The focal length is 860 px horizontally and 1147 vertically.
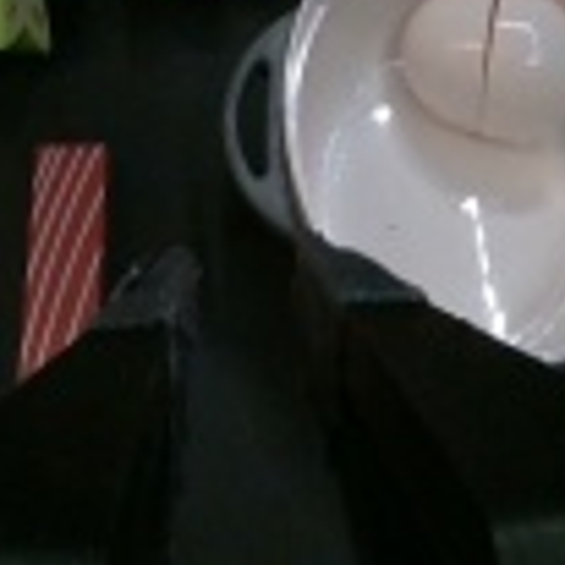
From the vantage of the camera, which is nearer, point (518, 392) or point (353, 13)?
point (518, 392)

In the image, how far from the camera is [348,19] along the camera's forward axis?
0.892 ft

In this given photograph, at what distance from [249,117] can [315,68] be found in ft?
0.08

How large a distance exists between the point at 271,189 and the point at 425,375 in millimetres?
162

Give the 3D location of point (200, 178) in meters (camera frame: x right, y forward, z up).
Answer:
(-0.028, 0.289, 0.026)

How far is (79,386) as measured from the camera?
9.7cm

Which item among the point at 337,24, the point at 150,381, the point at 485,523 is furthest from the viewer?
the point at 337,24

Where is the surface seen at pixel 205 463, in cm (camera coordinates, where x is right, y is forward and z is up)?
(-2.4, 26.5, -4.1)

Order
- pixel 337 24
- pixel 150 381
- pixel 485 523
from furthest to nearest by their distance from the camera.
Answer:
pixel 337 24 → pixel 150 381 → pixel 485 523

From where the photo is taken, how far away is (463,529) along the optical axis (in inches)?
3.18

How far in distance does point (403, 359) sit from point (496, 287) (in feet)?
0.59

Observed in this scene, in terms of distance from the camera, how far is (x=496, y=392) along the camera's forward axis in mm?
95

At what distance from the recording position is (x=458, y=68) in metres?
0.27

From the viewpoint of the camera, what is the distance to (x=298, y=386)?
0.890 ft

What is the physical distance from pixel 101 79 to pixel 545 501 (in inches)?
9.68

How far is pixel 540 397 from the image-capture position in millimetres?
93

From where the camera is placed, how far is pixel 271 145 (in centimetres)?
26.1

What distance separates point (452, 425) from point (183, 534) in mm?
183

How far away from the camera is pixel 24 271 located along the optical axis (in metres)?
0.28

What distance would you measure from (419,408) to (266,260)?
0.19m

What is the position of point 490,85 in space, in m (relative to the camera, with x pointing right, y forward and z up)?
(0.064, 0.270, 0.046)

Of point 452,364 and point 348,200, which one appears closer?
point 452,364

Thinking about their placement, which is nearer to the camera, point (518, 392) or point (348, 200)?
point (518, 392)
